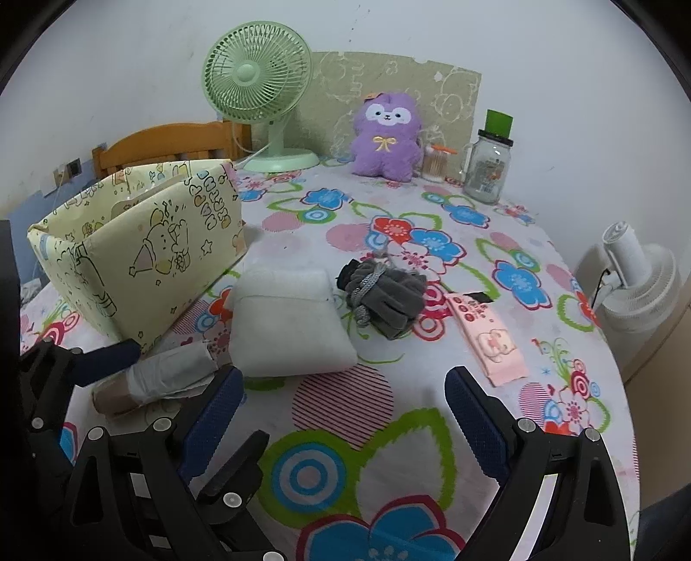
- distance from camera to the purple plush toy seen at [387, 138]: 432 mm
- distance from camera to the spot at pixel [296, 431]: 130 mm
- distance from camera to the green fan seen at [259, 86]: 333 mm
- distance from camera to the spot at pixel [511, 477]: 45 mm
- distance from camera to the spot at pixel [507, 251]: 300 mm
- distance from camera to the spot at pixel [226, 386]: 94 mm
